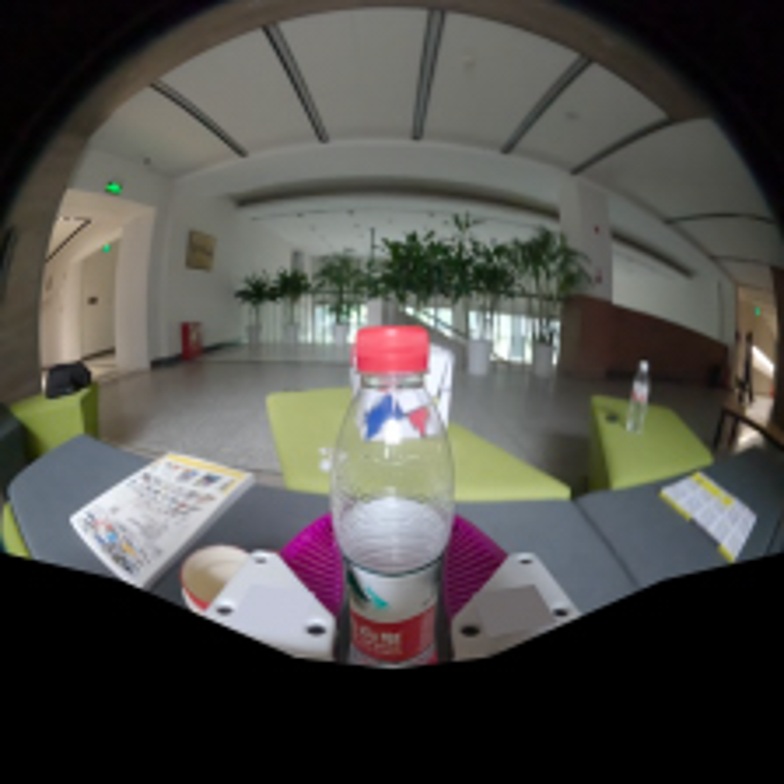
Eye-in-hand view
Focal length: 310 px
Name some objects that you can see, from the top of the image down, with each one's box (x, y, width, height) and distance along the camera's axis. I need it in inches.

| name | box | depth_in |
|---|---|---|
| green potted plant | [511, 228, 81, 150] | 133.1 |
| framed picture | [186, 231, 31, 39] | 164.2 |
| green potted plant | [382, 231, 62, 84] | 131.5 |
| green potted plant | [469, 242, 45, 132] | 133.1 |
| green potted plant | [312, 256, 56, 87] | 216.8 |
| green potted plant | [234, 270, 42, 76] | 215.4 |
| green potted plant | [273, 270, 39, 73] | 215.3 |
| red fire extinguisher box | [182, 322, 21, 38] | 160.7 |
| clear water bottle | [626, 360, 25, 74] | 29.0 |
| green ottoman | [266, 388, 304, 116] | 32.4 |

